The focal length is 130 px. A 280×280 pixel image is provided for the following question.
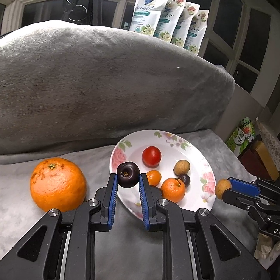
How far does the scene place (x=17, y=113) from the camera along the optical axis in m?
0.109

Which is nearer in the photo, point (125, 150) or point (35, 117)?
point (35, 117)

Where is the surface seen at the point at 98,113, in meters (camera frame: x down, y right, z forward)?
(-0.037, -0.057, 0.174)

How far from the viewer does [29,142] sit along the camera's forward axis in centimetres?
14.8

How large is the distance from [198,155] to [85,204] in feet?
0.728

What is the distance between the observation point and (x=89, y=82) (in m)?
0.137

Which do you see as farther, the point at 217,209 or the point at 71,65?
the point at 217,209

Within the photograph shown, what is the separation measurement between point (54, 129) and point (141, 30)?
338 millimetres

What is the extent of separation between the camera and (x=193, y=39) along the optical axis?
33.7 centimetres

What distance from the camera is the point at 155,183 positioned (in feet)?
0.601

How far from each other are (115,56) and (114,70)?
0.057 ft

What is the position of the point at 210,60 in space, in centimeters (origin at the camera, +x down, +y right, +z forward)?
(-91.3, 83.7, 116.6)

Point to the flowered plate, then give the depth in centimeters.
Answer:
(206, 172), 21.3 centimeters

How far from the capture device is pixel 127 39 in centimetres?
13.1

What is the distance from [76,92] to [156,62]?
118mm

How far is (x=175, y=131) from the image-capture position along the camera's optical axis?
1.007 feet

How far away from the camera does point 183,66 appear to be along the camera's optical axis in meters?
0.194

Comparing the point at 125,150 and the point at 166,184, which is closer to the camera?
the point at 166,184

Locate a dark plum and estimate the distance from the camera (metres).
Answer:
(128,174), 0.115 metres
